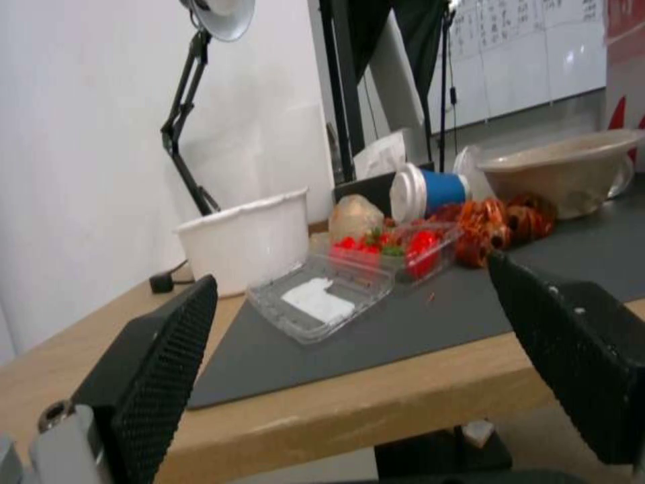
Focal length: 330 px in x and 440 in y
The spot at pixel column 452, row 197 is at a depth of 53.4 centimeters.
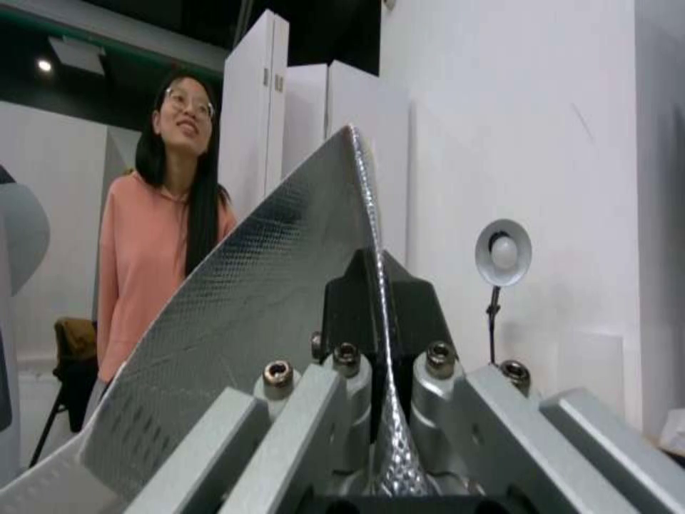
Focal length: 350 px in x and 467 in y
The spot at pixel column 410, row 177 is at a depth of 157.4 centimeters.
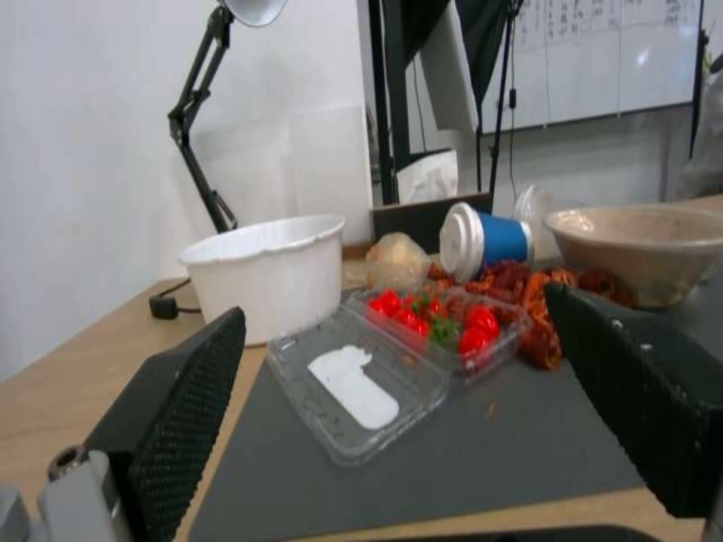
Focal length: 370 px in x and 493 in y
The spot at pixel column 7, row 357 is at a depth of 84.4 centimeters.
